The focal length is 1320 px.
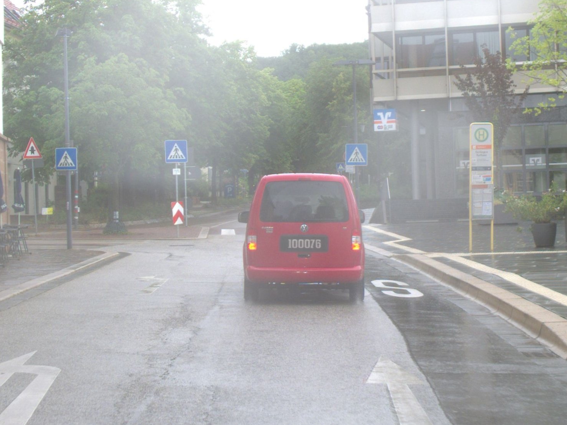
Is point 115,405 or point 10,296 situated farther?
point 10,296

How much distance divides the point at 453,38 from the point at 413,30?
433 centimetres

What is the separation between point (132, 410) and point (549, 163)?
49841 millimetres

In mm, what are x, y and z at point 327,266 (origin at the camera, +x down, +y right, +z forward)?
(729, 599, 17874)

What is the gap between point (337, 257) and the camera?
1787 centimetres

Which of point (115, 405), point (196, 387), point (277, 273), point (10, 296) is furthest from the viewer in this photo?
point (10, 296)

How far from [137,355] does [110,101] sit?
120 ft

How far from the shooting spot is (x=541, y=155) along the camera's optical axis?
57.5 m

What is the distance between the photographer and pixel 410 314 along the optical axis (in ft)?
58.8

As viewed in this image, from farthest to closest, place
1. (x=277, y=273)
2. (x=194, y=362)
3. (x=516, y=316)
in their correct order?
(x=277, y=273) → (x=516, y=316) → (x=194, y=362)

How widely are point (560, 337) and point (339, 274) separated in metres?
4.48

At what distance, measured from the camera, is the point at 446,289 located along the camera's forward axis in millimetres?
21778

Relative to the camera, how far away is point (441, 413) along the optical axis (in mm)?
9378

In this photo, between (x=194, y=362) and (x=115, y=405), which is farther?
(x=194, y=362)

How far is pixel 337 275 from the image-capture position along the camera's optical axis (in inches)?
701

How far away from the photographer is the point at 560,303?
16993 millimetres

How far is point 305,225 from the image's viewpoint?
17879mm

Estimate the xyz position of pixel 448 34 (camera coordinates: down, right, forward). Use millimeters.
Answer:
(-8651, 8064, 64722)

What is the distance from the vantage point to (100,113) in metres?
44.5

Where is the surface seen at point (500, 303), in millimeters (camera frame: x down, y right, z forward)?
(1246, 2995, 18263)

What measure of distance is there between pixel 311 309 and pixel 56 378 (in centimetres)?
706

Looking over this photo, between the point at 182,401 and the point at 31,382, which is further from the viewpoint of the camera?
the point at 31,382

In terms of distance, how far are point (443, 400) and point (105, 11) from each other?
50.5 m
